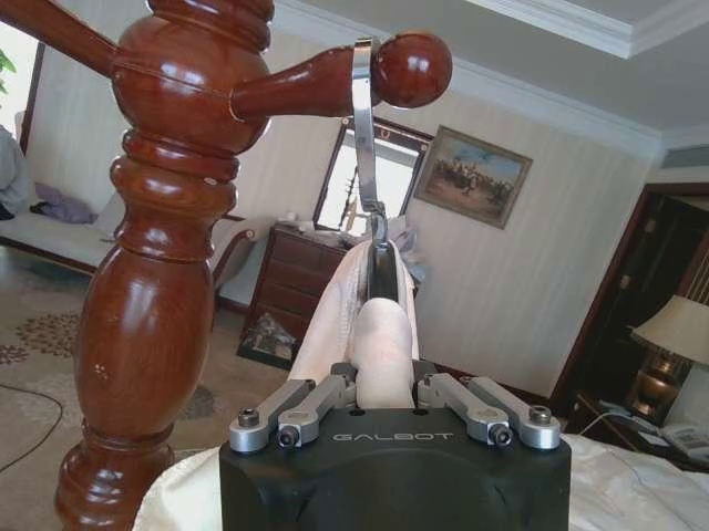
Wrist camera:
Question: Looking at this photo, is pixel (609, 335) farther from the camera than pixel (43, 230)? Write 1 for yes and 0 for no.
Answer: 1

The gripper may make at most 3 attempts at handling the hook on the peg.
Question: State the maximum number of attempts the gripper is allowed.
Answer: The gripper is allowed at most 3 attempts.

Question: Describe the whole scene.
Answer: A black gripper with pale covered fingers is in the foreground, close to a turned, reddish-brown wooden post with a rounded peg, and a shiny metal hook is looped over the peg. Behind it is a carpeted room with a dark wooden chest of drawers, a mirror, a framed picture on the wall and a cushioned bench on the left. A table lamp and a telephone are on the right.

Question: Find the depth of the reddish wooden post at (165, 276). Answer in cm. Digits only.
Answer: 26

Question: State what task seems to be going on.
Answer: The gripper seems to be hanging a hook on, or taking it off, a wooden peg.

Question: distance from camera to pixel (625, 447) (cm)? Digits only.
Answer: 208

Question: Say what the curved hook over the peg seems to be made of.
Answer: Shiny metal

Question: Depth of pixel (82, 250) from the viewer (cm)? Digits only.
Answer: 284

